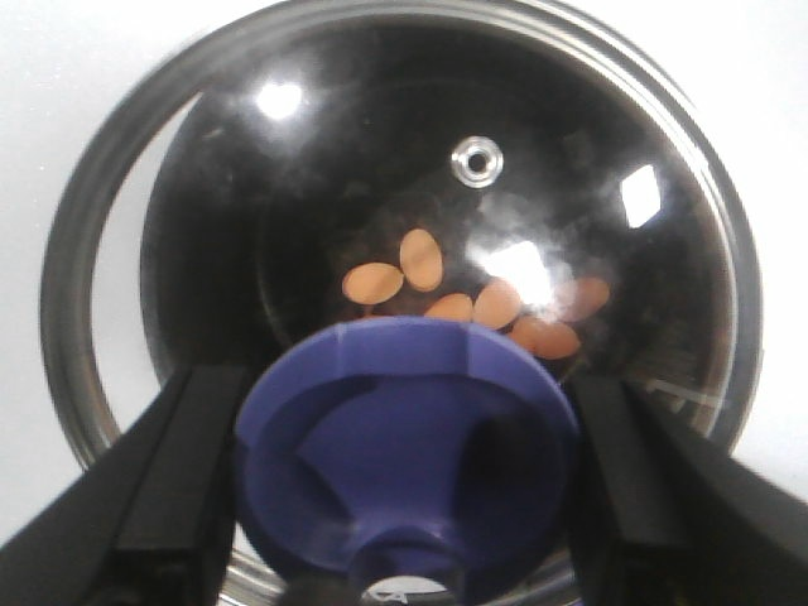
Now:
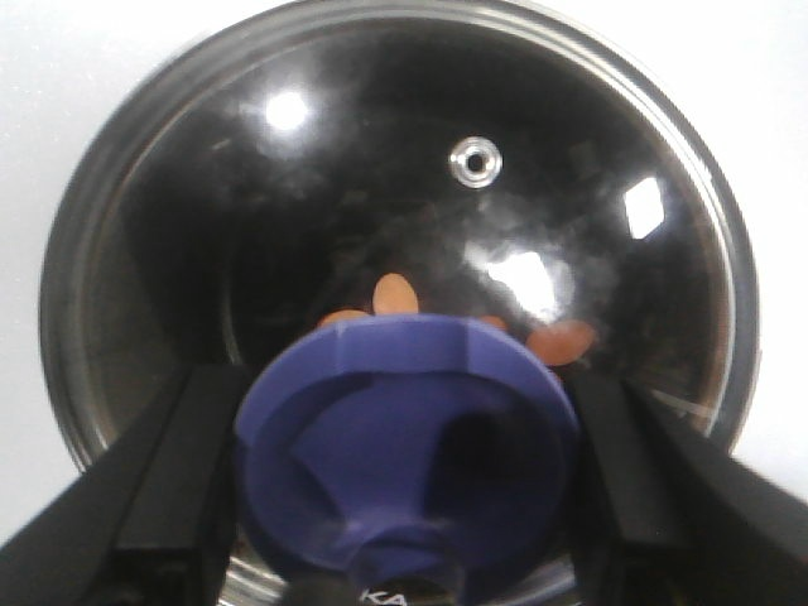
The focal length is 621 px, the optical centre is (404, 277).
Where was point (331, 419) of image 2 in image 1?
moved
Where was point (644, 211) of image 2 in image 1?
[642, 184]
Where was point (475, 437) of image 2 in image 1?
moved
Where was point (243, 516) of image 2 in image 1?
on the gripper
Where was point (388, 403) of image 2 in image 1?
moved
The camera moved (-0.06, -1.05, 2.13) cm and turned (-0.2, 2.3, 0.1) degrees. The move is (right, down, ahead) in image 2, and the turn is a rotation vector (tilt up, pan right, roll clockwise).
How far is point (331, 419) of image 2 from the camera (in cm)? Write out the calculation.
Match in image 1: it moved, so can't triangulate
Estimated depth ≈ 9.0 cm
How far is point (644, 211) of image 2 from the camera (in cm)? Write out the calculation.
Match in image 1: (642, 184)
Lens distortion: small
Corrected for the turn = (642, 184) rotated by (0.2, -2.3, -0.1) degrees = (614, 183)
Disparity in x = 614 − 644 = -30 px
Pixels from centre = 614 − 404 = 210 px
Depth = (focal length × move right − pixels from centre × move ahead) / disparity = (621 × (-0.06) − 210 × 2.13) / (-30) = (-37.26 − 447.3) / (-30) = -484.56 / (-30) = 16.2 cm
